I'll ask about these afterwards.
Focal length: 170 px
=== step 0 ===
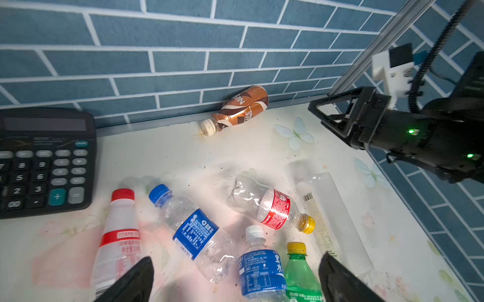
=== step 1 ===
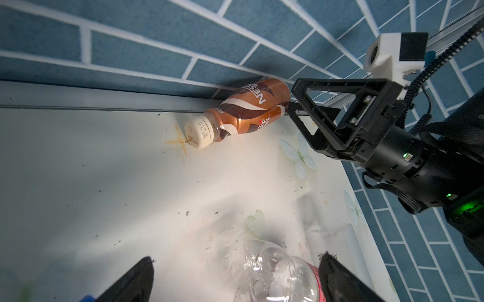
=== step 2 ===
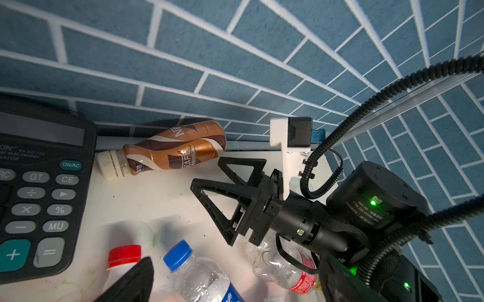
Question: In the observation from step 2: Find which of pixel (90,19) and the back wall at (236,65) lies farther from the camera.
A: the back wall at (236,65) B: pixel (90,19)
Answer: A

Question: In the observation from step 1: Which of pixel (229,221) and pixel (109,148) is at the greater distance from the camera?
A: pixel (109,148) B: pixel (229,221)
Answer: B

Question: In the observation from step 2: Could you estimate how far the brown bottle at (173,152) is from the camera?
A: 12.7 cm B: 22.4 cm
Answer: B

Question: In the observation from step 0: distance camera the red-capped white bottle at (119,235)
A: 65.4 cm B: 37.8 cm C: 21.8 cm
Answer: C

